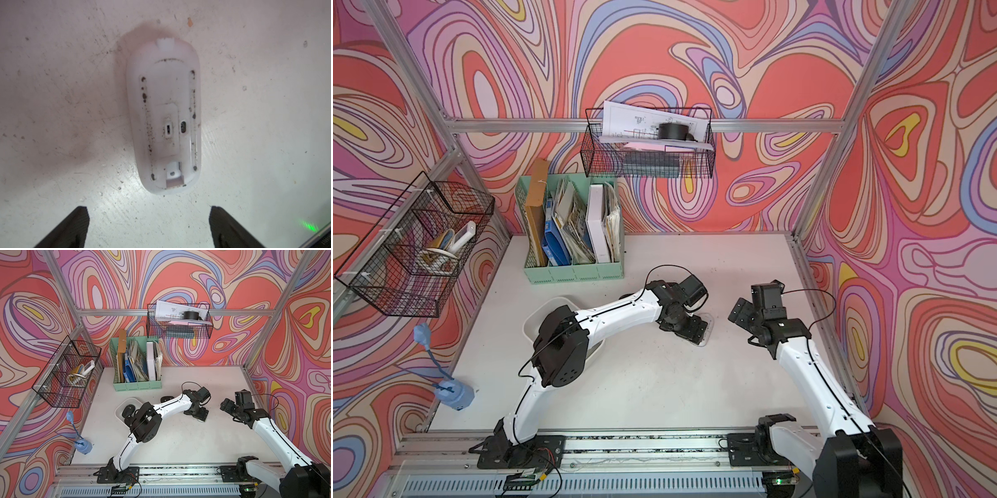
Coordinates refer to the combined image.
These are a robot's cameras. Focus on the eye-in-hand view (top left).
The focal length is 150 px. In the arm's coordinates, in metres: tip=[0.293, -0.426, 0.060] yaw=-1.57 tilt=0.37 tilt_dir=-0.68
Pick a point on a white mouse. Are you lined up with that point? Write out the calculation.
White mouse: pixel (164, 119)
Spot straight below the gripper: (136, 180)
Error right in the image ≈ 0.017 m
Error up in the image ≈ 0.055 m
Image right, in the arm's axes = (cos(yaw), sin(yaw)) = (cos(-1.57), sin(-1.57)) = (0.001, -1.000)
Image up, in the arm's axes = (-sin(yaw), cos(yaw)) = (1.000, 0.001)
Move = error right × image right + error up × image up = 0.017 × (0.001, -1.000) + 0.055 × (1.000, 0.001) = (0.055, -0.017) m
Target = tip + move = (0.293, -0.426) + (0.055, -0.017) = (0.348, -0.443) m
Distance to move = √(0.055² + (-0.017)²) = 0.058 m
Lined up (within 0.02 m)? 0.058 ≥ 0.02, so no
